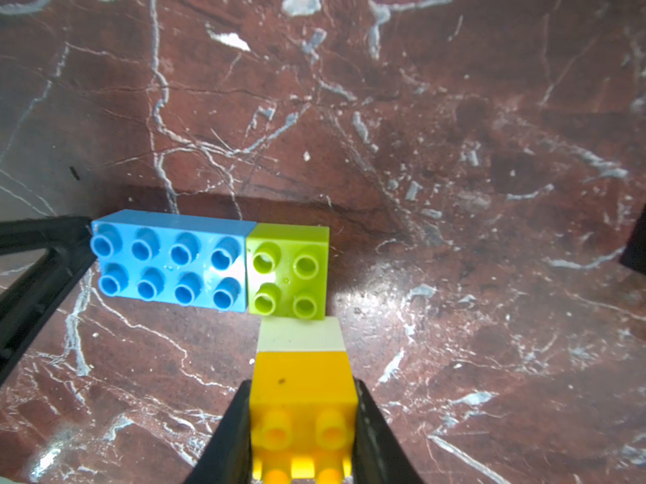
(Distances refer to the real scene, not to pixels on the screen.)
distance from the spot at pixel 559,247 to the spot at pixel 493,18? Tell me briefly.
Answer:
Approximately 8 centimeters.
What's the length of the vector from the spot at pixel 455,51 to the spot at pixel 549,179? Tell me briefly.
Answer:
Around 6 centimeters, point to point.
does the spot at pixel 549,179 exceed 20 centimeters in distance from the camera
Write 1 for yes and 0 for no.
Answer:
0
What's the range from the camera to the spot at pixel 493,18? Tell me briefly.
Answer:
Estimated at 9 centimeters.
